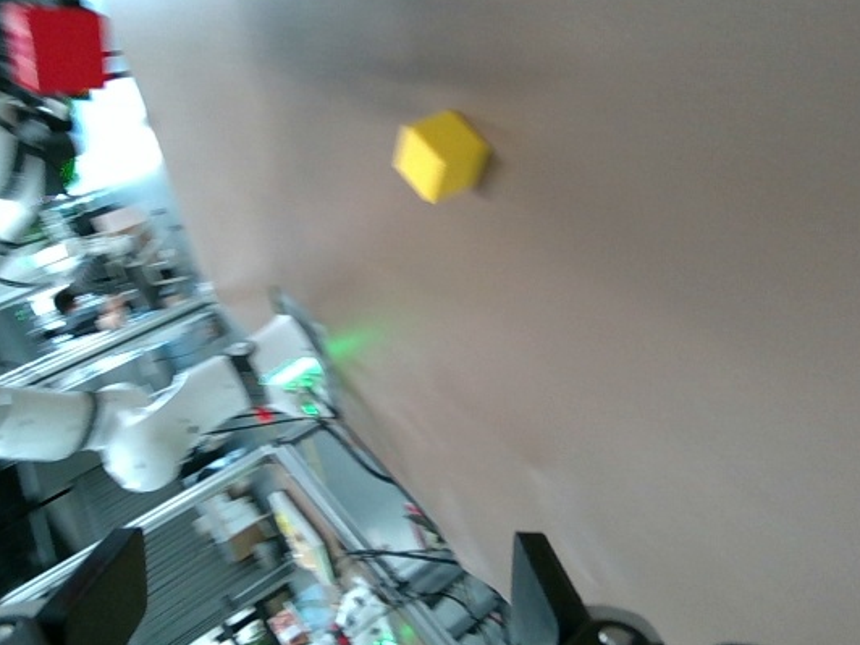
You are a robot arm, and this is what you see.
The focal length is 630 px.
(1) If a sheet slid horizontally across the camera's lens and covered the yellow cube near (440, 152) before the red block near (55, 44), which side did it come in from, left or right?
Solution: Right.
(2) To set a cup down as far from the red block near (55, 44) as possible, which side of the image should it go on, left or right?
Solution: Right.
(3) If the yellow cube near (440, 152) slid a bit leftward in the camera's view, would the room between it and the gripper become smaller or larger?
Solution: Smaller.
